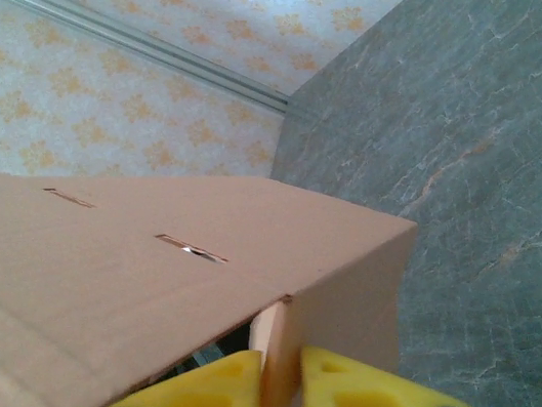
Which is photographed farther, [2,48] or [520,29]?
[2,48]

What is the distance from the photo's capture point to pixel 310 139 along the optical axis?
66.7 cm

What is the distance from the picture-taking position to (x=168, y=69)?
0.785 m

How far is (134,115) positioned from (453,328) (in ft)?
2.145

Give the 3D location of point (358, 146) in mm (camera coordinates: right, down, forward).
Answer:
(113, -74, 519)

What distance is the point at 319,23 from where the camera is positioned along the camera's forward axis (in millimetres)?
611

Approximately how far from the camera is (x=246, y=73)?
0.805 metres

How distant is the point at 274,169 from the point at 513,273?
56.2 centimetres

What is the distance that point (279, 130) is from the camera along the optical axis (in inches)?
34.10

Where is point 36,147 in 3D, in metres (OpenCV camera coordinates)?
(-0.398, -0.095, 0.685)

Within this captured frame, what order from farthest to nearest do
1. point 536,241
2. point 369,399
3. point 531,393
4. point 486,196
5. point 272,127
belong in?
point 272,127, point 486,196, point 536,241, point 531,393, point 369,399

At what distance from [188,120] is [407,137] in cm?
48.5

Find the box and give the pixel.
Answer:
(143, 269)

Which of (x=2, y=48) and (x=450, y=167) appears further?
(x=2, y=48)

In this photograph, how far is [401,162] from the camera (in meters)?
0.425

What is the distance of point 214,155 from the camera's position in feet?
2.639

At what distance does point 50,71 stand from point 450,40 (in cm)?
64.4

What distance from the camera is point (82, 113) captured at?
0.719 metres
